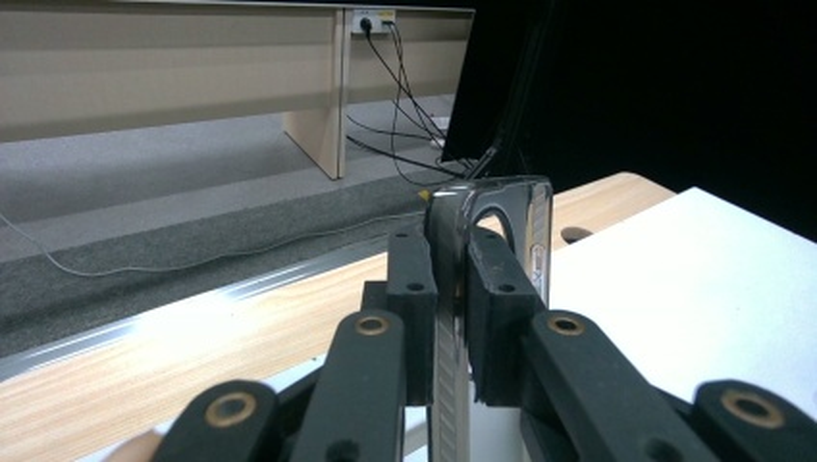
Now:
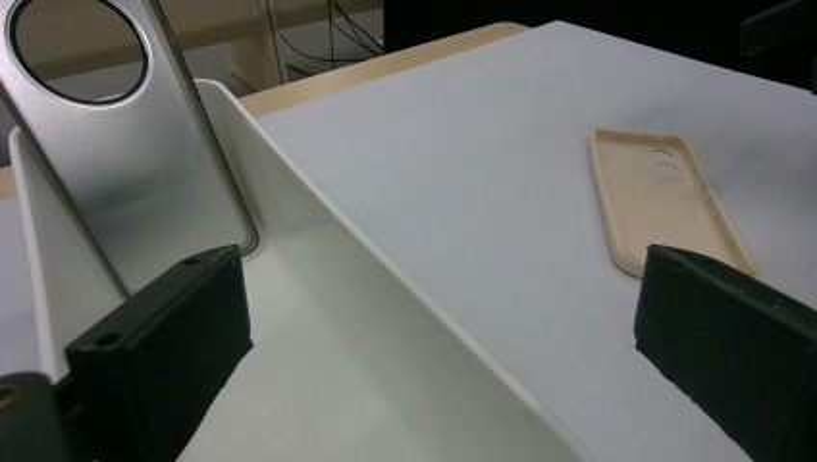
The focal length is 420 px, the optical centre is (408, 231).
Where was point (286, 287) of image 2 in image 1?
out of view
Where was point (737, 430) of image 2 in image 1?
on the gripper
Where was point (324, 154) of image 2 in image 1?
hidden
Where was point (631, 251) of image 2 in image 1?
out of view
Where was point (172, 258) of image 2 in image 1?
out of view
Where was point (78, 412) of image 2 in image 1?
on the gripper
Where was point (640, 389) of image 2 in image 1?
out of view
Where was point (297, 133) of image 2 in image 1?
hidden
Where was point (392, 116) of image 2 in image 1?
hidden
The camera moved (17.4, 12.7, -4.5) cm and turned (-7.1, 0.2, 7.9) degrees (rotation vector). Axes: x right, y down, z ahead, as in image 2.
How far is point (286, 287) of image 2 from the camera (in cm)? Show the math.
In image 1: out of view, so can't triangulate
Depth by eye ≈ 24.7 cm
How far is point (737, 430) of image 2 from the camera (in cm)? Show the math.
In image 1: it moves with the camera, so can't triangulate
Depth by eye ≈ 7.1 cm
